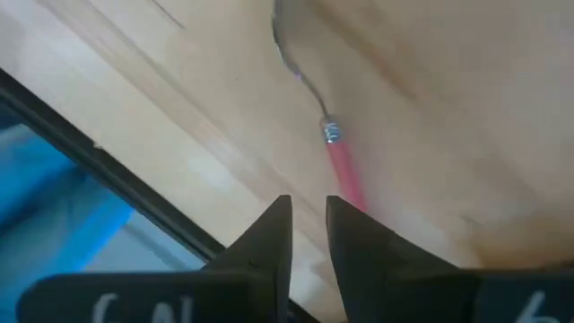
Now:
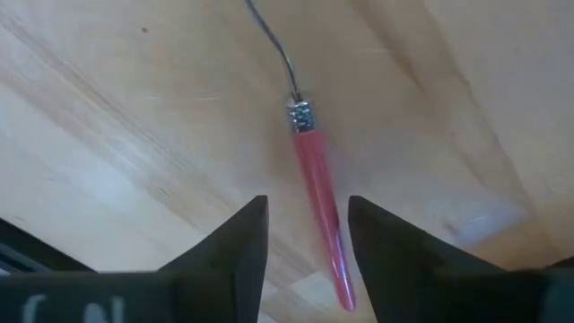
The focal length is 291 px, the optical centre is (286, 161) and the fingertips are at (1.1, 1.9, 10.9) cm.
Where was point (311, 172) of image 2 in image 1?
[342, 169]
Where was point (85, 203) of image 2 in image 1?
[201, 184]
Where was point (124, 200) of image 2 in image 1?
[223, 184]
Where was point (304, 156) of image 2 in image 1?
[336, 158]
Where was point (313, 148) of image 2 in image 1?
[340, 153]
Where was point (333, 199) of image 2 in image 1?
[361, 188]
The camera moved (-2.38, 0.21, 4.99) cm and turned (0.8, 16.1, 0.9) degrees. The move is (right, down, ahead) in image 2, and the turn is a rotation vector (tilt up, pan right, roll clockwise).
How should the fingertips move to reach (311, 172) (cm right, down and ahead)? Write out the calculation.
Match in image 1: (342, 169)
Lens distortion: small
With the camera's turn undone = (342, 169) rotated by (-0.8, -16.1, -0.9) degrees = (260, 173)
Shift in x = 260 - 311 = -51 px
Pixels from centre = 260 - 286 = -26 px
Depth = (focal length · move right - pixels from centre · move ahead) / shift = (291 · (-2.38) - (-26) · 4.99) / (-51) = (-692.58 - (-129.74)) / (-51) = -562.84 / (-51) = 11.0 cm
Right of the camera = (x - centre x) · depth / focal length = (311 - 286) · 11.0 / 291 = 0.9 cm
Down from the camera = (y - centre y) · depth / focal length = (172 - 161) · 11.0 / 291 = 0.4 cm
From the fingertips = (right, down, depth) - fingertips = (0.9, 0.4, 11.0) - (1.1, 1.9, 10.9) = (-0.2, -1.5, 0.1) cm
Between the fingers? maybe
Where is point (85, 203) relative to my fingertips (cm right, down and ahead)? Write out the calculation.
Match in image 1: (201, 184)
Lens distortion: small
With the camera's turn undone = (201, 184) rotated by (-0.8, -16.1, -0.9) degrees = (102, 194)
Shift in x = 102 - 85 = 17 px
Pixels from centre = 102 - 286 = -184 px
Depth = (focal length · move right - pixels from centre · move ahead) / shift = (291 · (-2.38) - (-184) · 4.99) / 17 = (-692.58 - (-918.16)) / 17 = 225.58 / 17 = 13.3 cm
Right of the camera = (x - centre x) · depth / focal length = (85 - 286) · 13.3 / 291 = -9.2 cm
Down from the camera = (y - centre y) · depth / focal length = (203 - 161) · 13.3 / 291 = 1.9 cm
From the fingertips = (right, down, depth) - fingertips = (-9.2, 1.9, 13.3) - (1.1, 1.9, 10.9) = (-10.3, 0.0, 2.4) cm
Between the fingers? no
